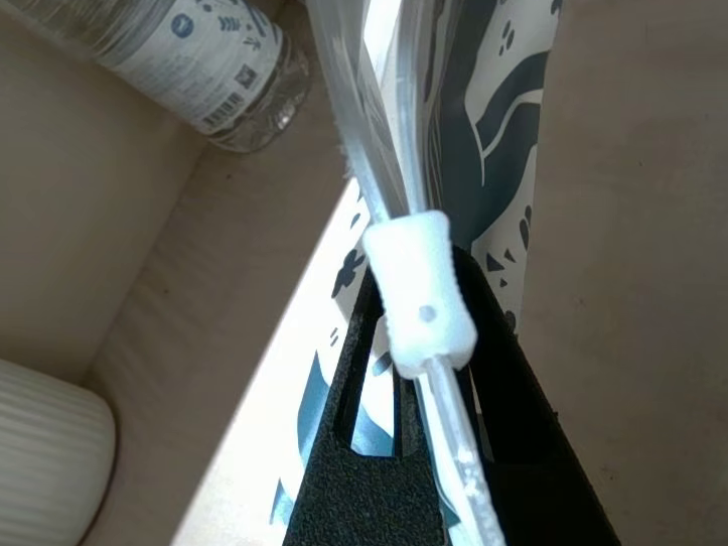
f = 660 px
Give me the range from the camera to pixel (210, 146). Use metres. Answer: 0.40 m
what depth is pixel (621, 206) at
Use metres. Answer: 0.19 m
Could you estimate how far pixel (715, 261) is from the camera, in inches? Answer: 7 in
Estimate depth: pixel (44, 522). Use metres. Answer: 0.28 m
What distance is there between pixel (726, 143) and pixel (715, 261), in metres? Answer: 0.04 m
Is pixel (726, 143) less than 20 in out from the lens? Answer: yep
